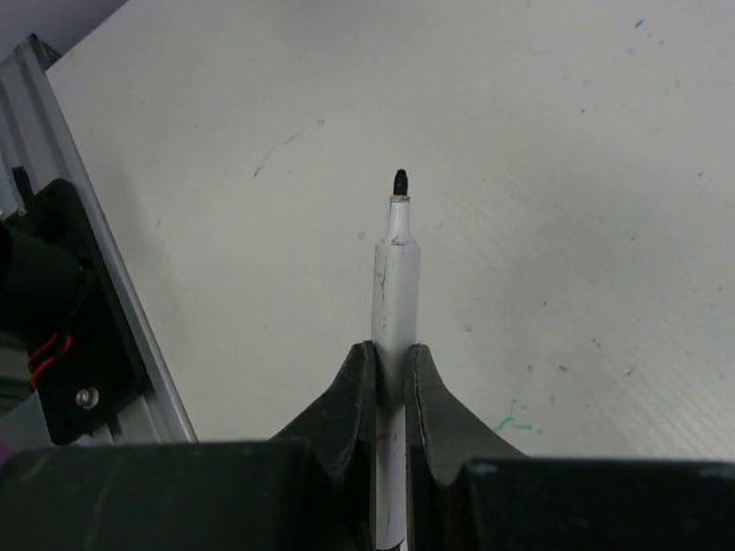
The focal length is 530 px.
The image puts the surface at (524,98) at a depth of 11.9 inches.
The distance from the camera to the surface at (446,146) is 12.2 inches.
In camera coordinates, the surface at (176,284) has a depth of 13.9 inches.
